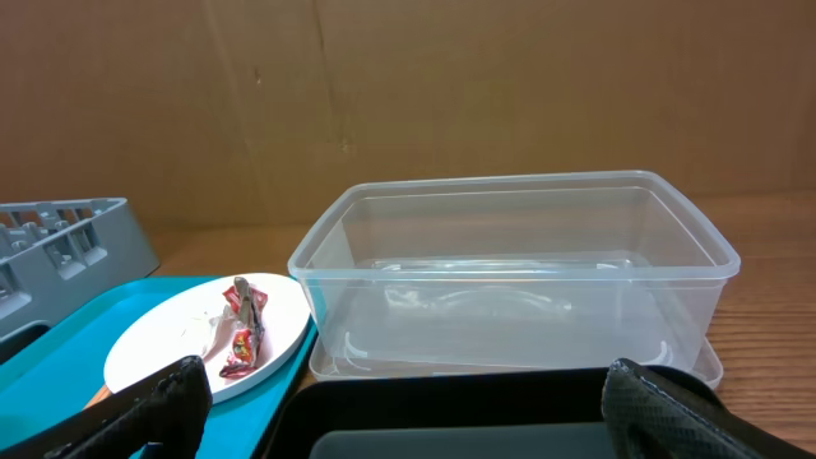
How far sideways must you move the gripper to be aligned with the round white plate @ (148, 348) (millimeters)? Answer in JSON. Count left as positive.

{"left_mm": 249}

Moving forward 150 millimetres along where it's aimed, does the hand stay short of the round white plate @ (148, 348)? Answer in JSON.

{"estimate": true}

